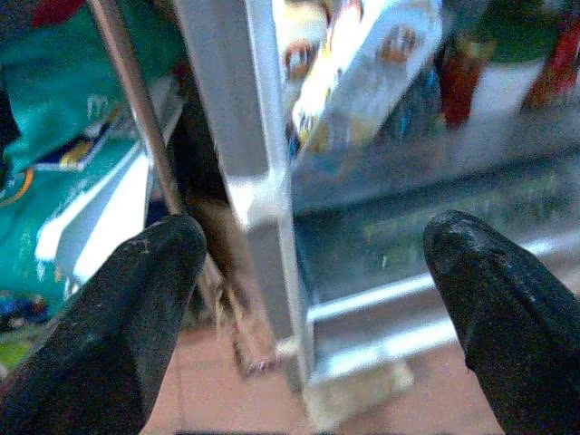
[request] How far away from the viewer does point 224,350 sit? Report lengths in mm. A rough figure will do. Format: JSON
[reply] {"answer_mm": 761}
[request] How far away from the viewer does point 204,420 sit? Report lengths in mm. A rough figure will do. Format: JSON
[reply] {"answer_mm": 692}
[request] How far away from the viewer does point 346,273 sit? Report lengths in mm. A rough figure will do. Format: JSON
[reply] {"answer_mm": 431}
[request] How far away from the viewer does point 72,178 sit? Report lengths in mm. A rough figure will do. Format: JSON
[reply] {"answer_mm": 392}
